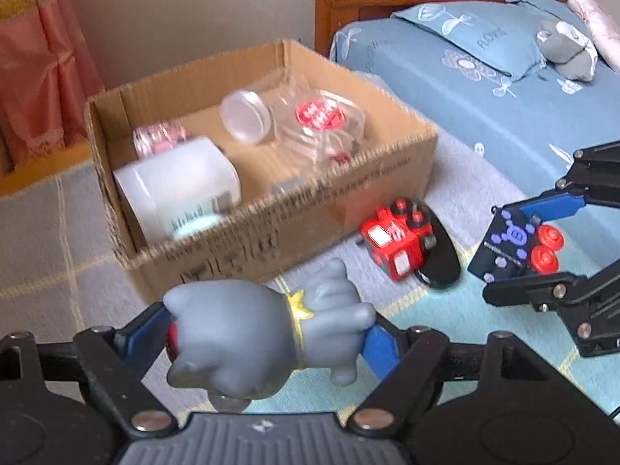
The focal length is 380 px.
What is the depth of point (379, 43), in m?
0.864
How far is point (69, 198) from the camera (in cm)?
35.4
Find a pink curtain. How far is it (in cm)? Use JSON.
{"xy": [13, 6], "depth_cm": 47.4}
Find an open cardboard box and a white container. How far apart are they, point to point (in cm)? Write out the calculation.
Open cardboard box: at (317, 208), depth ≈ 25.2 cm
White container: at (176, 188), depth ≈ 27.1 cm
Gap across the image ≈ 10.1 cm
Depth gap = 27.1 − 25.2 = 1.9 cm
Straight-line distance = √(gap across the image² + depth gap²) = √(10.1² + 1.9²) = 10.3 cm
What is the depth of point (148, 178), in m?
0.274
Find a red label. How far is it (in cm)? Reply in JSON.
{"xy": [317, 118], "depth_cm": 32.3}
